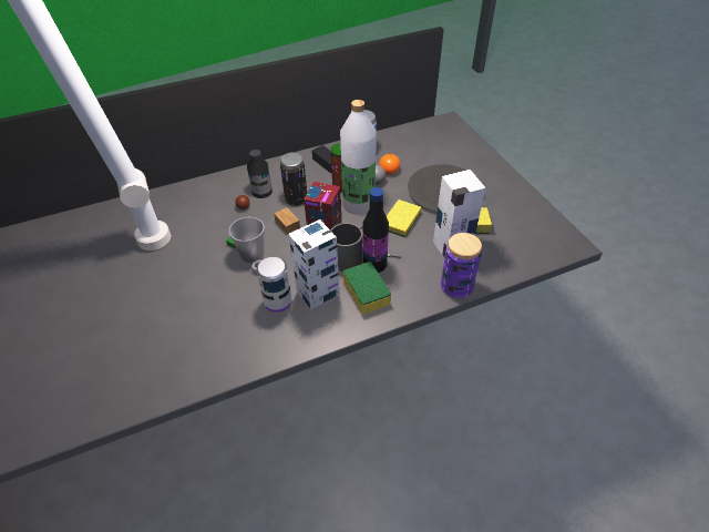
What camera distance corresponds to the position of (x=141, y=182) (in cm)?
121.6

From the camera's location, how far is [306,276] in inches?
44.09

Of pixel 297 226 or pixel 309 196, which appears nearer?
pixel 309 196

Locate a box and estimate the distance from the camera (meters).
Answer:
[458, 207], 1.175 meters

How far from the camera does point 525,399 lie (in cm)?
197.9

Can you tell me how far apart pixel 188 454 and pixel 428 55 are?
1.606 m

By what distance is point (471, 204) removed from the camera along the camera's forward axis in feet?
3.880

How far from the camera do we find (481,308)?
2.272m

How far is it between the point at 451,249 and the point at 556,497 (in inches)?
43.71

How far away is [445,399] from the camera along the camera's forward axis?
1984mm

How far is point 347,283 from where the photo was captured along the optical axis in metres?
1.230

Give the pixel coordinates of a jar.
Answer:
[461,265]

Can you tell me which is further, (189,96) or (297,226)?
(189,96)

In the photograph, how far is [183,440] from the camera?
1888 mm

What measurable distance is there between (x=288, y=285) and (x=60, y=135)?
0.822 meters

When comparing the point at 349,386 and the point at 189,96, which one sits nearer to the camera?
the point at 189,96

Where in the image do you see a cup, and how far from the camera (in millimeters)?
(246, 232), 1314 millimeters

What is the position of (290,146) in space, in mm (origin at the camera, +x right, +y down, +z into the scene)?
(-216, -403, 1769)

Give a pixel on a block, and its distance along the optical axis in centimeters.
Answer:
(322, 157), 154.1 centimeters

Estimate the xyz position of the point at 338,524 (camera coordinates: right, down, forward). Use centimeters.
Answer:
(-5.2, 83.7, 169.1)

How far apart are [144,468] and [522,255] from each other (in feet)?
4.786
